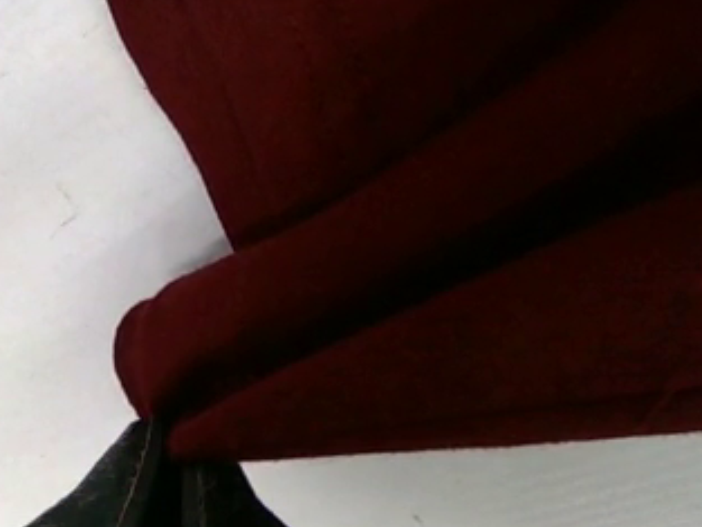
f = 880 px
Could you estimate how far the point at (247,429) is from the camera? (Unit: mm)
Approximately 135 millimetres.
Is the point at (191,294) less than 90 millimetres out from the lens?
nope
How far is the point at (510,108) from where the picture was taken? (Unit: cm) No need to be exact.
Maybe 13 centimetres.
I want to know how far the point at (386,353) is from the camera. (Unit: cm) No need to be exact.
Somewhere near 13 centimetres.
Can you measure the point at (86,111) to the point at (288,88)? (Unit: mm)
It's about 37 millimetres.
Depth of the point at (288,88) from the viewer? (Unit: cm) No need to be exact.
Depth: 13 centimetres.
